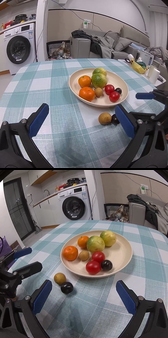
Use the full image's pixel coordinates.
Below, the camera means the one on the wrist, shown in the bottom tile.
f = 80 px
Query: What's the z-distance of the cream plate near (125,247) from the camera?
A: 21.8 centimeters
B: 42.3 centimeters
Result: A
Query: Compute the depth of the brown fruit near (59,278) in camera coordinates.
A: 16.1 centimeters
B: 150.0 centimeters
C: 71.3 centimeters
D: 33.9 centimeters
Result: A
Query: Tell me whether point (105,198) is closer to the camera than point (76,251).
A: Yes
B: No
Result: B
